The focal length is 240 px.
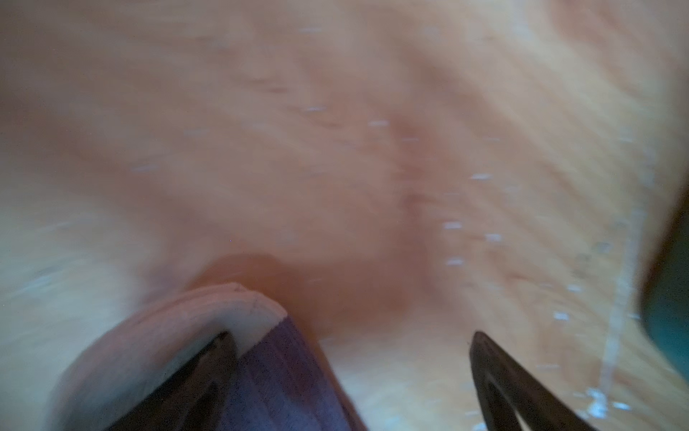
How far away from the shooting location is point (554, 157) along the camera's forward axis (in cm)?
15.1

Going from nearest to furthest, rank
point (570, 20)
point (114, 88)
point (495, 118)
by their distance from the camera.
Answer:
point (114, 88)
point (495, 118)
point (570, 20)

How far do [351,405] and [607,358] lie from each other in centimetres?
16.6

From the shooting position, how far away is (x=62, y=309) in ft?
0.282

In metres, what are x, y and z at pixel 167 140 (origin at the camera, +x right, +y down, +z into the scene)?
(-0.074, -0.025, 0.098)

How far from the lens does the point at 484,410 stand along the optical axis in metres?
0.084

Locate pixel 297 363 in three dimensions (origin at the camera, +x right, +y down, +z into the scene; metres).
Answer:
(-0.022, 0.062, 0.103)

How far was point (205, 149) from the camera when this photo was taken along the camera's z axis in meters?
0.101

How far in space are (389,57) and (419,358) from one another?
0.144 meters

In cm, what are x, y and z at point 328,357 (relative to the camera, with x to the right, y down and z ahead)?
(-0.9, 6.3, 10.9)

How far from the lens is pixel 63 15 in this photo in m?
0.091

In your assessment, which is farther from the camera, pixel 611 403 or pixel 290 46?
pixel 611 403

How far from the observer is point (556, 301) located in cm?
14.4

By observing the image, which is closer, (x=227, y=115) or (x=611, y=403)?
(x=227, y=115)

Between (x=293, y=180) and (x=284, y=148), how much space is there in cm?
1.4

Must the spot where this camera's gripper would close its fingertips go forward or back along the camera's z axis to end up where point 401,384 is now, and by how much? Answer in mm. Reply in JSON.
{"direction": "forward", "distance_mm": 22}

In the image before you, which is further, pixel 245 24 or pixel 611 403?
pixel 611 403

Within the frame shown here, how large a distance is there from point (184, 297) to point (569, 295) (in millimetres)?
204

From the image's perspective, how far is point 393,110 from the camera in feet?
0.409

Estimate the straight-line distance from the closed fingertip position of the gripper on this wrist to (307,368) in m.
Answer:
0.024

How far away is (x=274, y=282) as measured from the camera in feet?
0.343

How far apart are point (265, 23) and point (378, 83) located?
0.059m

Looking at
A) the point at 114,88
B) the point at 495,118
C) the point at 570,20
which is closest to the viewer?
the point at 114,88

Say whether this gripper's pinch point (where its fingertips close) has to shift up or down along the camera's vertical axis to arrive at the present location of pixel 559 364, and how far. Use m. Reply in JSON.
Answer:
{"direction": "down", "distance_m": 0.035}

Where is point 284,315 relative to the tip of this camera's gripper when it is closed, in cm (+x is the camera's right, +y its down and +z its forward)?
(-2.7, -0.8, 0.9)

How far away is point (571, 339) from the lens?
145mm

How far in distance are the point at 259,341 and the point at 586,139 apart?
224 mm
